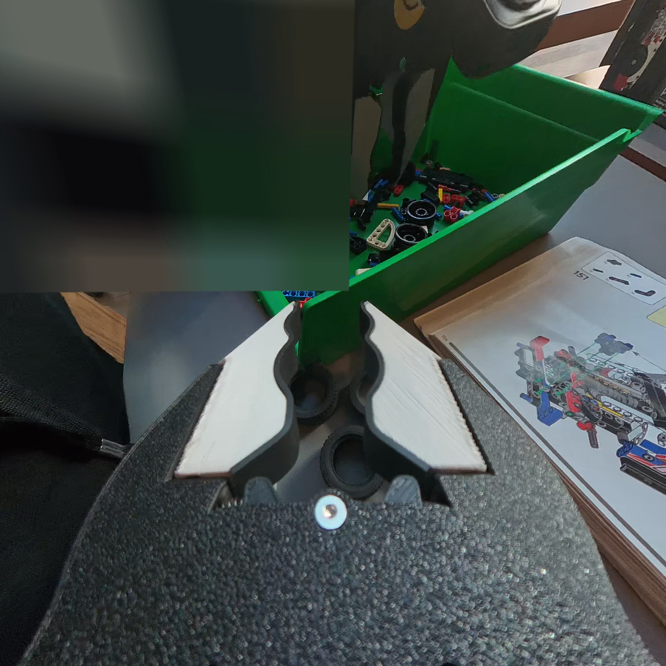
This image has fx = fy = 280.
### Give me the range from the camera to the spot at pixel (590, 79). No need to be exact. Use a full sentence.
The spot at pixel (590, 79) has a depth from the camera of 42cm.

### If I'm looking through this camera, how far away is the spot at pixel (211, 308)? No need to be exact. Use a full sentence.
The z-distance from the camera to the spot at pixel (211, 308) is 28cm.

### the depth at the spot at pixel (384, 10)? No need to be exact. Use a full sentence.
Relative to the camera, the spot at pixel (384, 10) sits at a depth of 16cm.

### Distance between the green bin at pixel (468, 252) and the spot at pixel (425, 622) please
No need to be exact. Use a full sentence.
In the real scene, the green bin at pixel (468, 252) and the spot at pixel (425, 622) are separated by 20cm, point to point.

